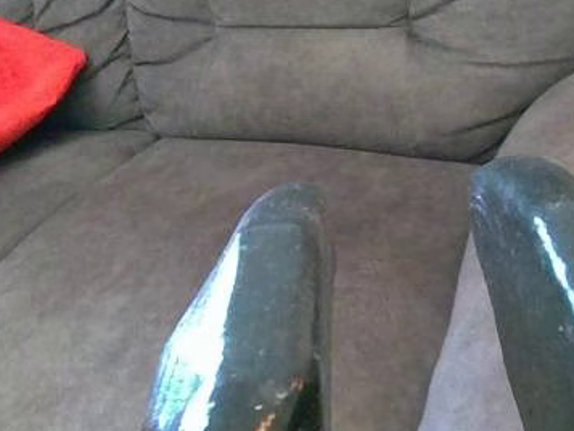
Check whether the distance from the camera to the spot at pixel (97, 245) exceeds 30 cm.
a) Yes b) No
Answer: a
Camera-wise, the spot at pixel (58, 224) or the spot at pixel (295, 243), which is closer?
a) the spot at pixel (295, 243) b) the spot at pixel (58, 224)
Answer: a
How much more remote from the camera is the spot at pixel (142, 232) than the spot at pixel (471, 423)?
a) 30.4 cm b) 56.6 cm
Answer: a
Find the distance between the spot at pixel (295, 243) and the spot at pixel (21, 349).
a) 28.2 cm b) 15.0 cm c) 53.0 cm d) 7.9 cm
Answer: c
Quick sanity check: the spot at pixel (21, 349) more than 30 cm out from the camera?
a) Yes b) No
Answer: a
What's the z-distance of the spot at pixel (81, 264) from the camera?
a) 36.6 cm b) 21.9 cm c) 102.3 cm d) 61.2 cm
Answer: d
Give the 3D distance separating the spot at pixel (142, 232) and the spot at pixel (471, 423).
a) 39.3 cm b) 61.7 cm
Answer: a
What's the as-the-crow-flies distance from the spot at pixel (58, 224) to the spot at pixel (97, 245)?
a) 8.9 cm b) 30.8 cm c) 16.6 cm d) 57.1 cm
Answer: a
